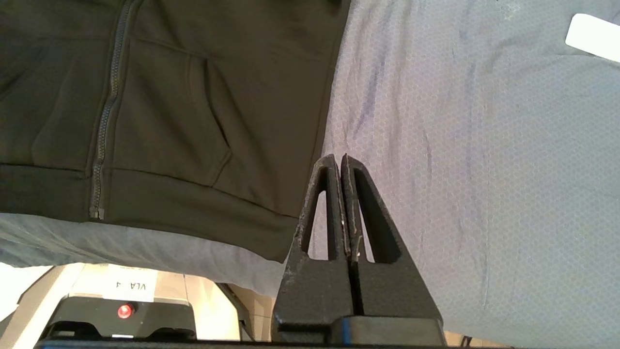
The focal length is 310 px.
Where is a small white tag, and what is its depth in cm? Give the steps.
Position in the image: (132, 281)
Endpoints: (105, 281), (155, 287)
Size in pixels = √((155 - 105)² + (287 - 281)²) = 50 px
Actual size ≈ 11.7 cm
Distance = focal length · actual size / size in pixels = 310 · 11.7 / 50 = 72.5 cm
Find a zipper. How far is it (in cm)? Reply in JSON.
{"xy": [95, 210], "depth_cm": 32.3}
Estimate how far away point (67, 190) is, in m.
0.324
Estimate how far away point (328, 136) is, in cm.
34.4
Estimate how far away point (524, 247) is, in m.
0.347
